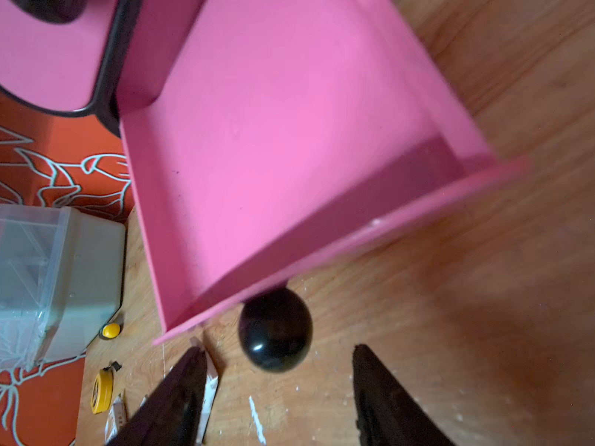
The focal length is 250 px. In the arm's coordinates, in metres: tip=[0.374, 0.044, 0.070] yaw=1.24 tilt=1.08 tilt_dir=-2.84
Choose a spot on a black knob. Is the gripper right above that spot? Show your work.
Black knob: at (276, 319)
Going straight down, the gripper lands at: (281, 359)
Offset right in the picture ≈ 0.000 m
Offset up in the picture ≈ 0.014 m
Picture right, in the arm's axes = (cos(yaw), sin(yaw)) = (cos(1.24), sin(1.24)) = (0.325, 0.946)
Picture up, in the arm's axes = (-sin(yaw), cos(yaw)) = (-0.946, 0.325)
Move = offset right · picture right + offset up · picture up = 0.000 · (0.325, 0.946) + 0.014 · (-0.946, 0.325) = (-0.013, 0.005) m
Target = tip + move = (0.374, 0.044) + (-0.013, 0.005) = (0.361, 0.049) m
Distance to move = √((-0.013)² + 0.005²) = 0.014 m
Lined up (within 0.02 m)? 0.014 < 0.02, so yes
